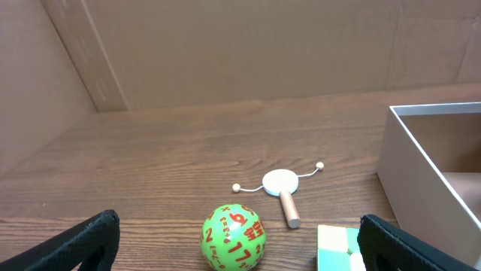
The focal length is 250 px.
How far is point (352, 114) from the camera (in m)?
0.49
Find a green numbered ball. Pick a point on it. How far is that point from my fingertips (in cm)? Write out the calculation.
Where the fingertips would meet: at (238, 222), depth: about 9.5 cm
Green numbered ball: at (233, 234), depth: about 21.7 cm
Ahead = object depth - fingertip depth = 21.7 - 9.5 = 12.2 cm
Right of the fingertips: about -0.6 cm
Down from the fingertips: about 5.4 cm
Total distance = sqrt(ahead^2 + right^2 + down^2) = sqrt(12.2^2 + (-0.6)^2 + 5.4^2) = 13.4 cm
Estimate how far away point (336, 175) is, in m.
0.35
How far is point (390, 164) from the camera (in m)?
0.29
